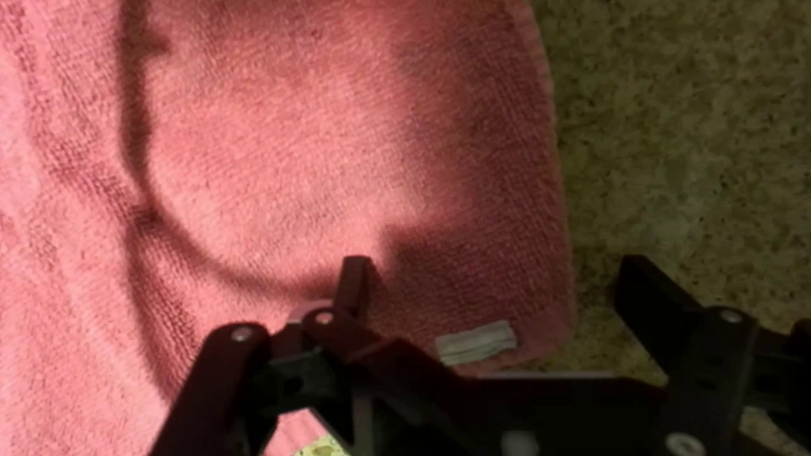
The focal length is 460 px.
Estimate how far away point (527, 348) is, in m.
0.154
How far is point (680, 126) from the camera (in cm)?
15.7
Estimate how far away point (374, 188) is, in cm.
15.2
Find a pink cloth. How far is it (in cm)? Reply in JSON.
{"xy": [249, 138], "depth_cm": 15.0}
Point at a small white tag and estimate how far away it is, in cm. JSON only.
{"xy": [471, 346], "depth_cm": 15.3}
